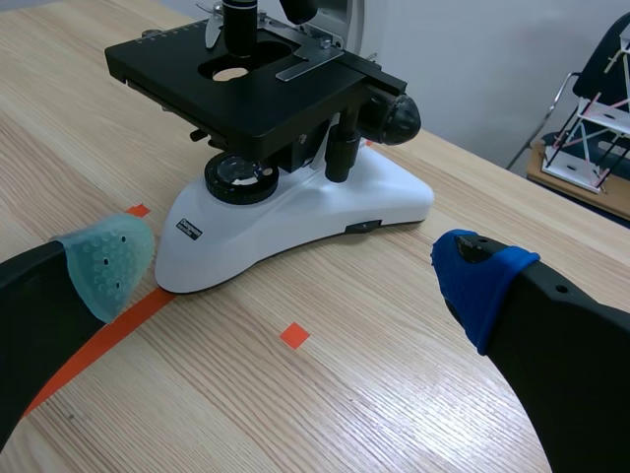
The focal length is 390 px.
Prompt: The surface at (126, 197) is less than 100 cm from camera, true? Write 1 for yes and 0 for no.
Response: 1

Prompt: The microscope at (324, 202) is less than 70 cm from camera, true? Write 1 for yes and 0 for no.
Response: 1

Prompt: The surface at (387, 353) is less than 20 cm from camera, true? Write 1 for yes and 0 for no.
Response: 0

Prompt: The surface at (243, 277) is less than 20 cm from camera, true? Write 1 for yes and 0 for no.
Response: 0

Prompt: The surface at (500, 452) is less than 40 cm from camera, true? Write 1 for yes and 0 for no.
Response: 1

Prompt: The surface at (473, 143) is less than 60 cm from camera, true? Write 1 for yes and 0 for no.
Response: 0

